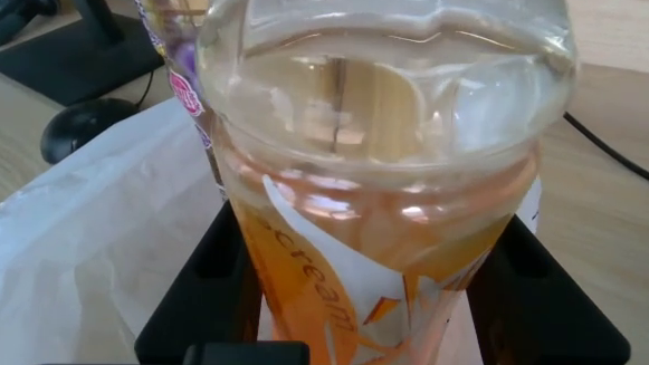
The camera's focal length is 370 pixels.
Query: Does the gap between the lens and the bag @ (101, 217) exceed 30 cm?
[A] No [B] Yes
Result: A
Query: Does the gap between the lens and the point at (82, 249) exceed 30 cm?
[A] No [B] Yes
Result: A
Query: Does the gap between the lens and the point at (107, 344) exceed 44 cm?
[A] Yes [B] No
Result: B
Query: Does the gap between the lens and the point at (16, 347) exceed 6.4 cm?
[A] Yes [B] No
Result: A
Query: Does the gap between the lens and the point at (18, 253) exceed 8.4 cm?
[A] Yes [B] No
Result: A
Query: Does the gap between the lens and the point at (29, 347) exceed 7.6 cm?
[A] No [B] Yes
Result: B
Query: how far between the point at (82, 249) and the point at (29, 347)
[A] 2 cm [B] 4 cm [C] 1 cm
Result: B
